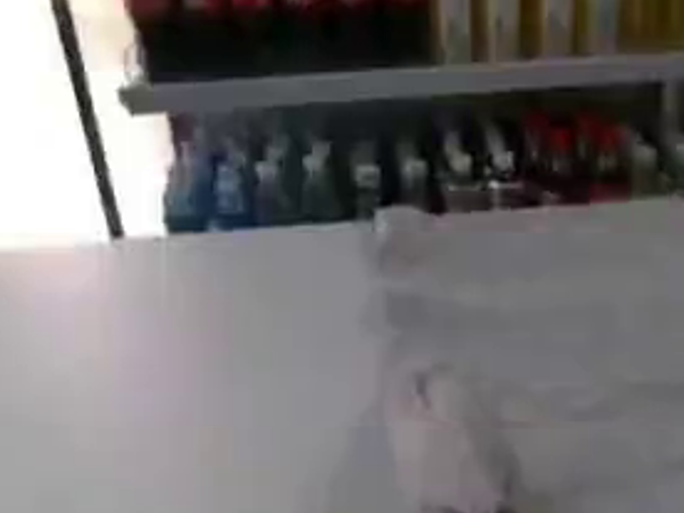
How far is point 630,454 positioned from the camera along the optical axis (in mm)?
268

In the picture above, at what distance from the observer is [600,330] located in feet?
1.194

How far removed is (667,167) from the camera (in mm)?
1276

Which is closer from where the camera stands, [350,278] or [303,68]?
[350,278]

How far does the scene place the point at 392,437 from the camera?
11.92 inches

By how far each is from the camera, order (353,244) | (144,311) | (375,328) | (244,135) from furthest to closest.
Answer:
(244,135), (353,244), (144,311), (375,328)

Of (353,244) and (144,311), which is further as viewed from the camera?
(353,244)

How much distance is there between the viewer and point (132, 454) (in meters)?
0.321

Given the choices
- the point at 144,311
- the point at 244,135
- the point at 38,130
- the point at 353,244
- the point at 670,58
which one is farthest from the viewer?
the point at 38,130

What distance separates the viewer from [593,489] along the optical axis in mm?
251

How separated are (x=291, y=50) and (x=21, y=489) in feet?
3.285

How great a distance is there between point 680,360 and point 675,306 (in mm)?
57

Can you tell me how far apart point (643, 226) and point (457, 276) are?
0.410 ft

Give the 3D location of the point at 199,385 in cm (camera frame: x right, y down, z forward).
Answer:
(-6.1, 5.7, 36.1)

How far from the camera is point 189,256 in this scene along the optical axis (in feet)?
1.602

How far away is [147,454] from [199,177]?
3.576 ft

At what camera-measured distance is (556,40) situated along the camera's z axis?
1201 millimetres

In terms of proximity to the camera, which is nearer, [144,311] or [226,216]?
[144,311]

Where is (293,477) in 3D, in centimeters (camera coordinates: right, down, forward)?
(-1.7, 8.1, 29.7)

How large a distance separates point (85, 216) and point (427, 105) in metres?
0.972

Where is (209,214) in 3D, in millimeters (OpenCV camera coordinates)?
(-201, -62, 1315)

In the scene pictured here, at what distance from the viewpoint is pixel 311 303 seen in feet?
1.384

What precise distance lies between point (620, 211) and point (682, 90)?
3.237ft
